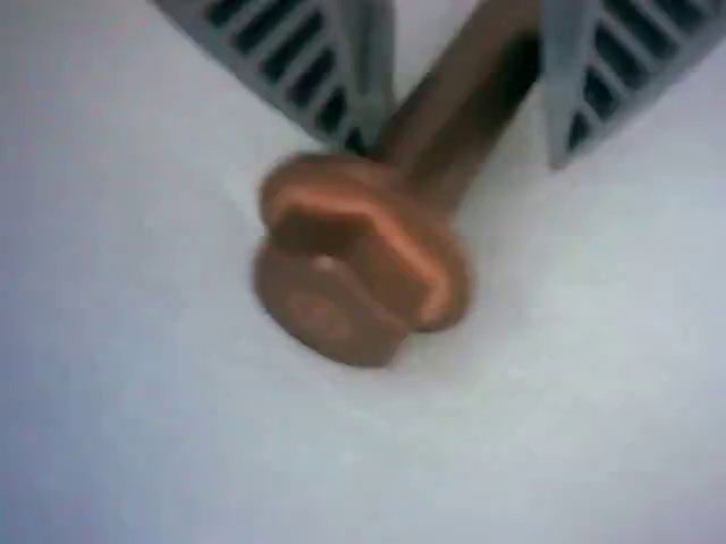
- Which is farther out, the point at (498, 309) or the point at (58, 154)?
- The point at (498, 309) is deeper.
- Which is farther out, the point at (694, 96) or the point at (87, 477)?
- The point at (87, 477) is deeper.
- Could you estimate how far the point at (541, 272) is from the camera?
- Close to 12.2 centimeters.
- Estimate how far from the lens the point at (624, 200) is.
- Approximately 11.5 centimeters.
